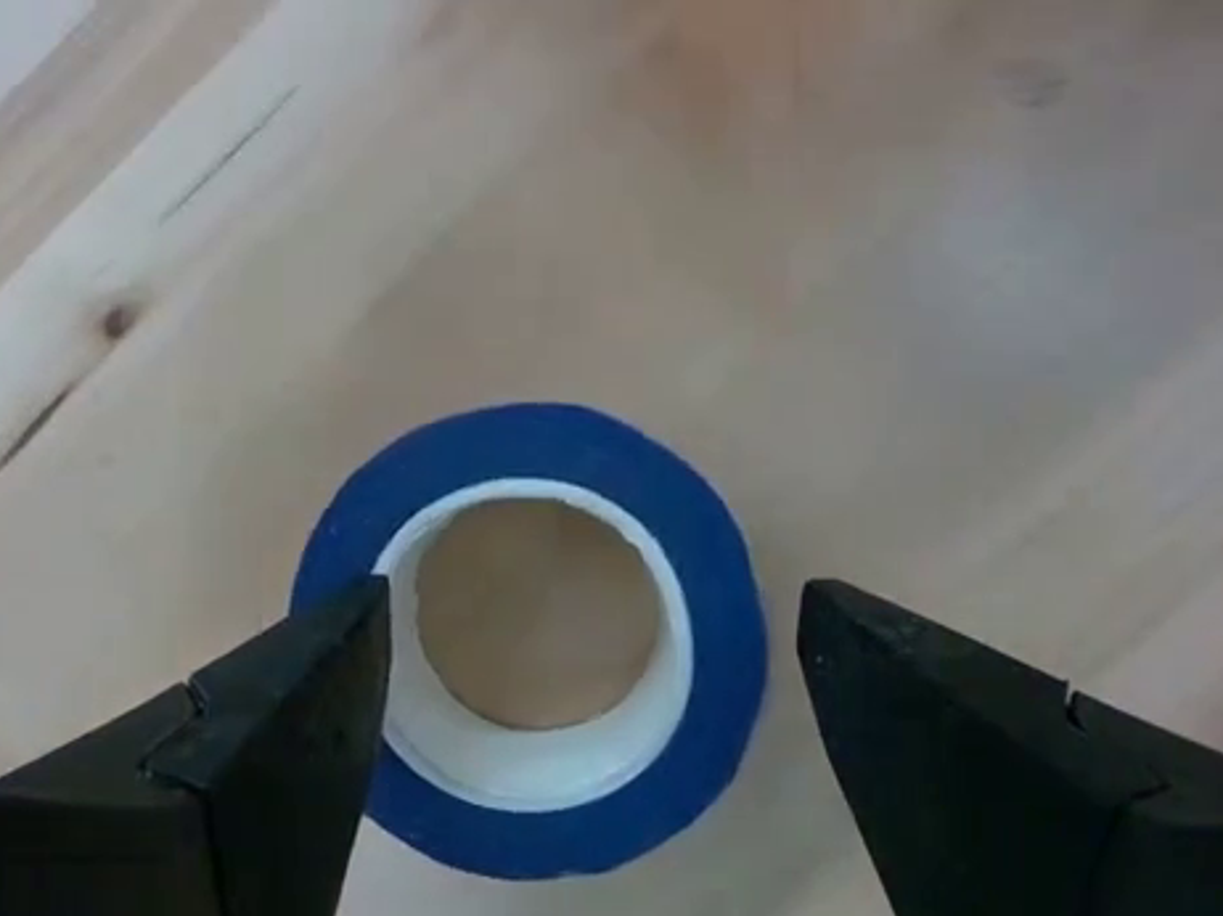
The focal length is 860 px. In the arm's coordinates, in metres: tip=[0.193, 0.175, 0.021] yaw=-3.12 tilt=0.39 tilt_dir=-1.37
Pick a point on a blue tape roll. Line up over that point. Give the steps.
Blue tape roll: at (525, 440)
Where the gripper would land: (600, 616)
Offset right in the image ≈ -0.009 m
Offset up in the image ≈ 0.024 m
Image right, in the arm's axes = (cos(yaw), sin(yaw)) = (cos(-3.12), sin(-3.12)) = (-1.000, -0.022)
Image up, in the arm's axes = (-sin(yaw), cos(yaw)) = (0.022, -1.000)
Move = offset right × image right + offset up × image up = -0.009 × (-1.000, -0.022) + 0.024 × (0.022, -1.000) = (0.010, -0.024) m
Target = tip + move = (0.193, 0.175) + (0.010, -0.024) = (0.203, 0.151) m
Distance to move = √(0.010² + (-0.024)²) = 0.026 m
Lined up before the move (within 0.02 m)? 0.026 ≥ 0.02, so no
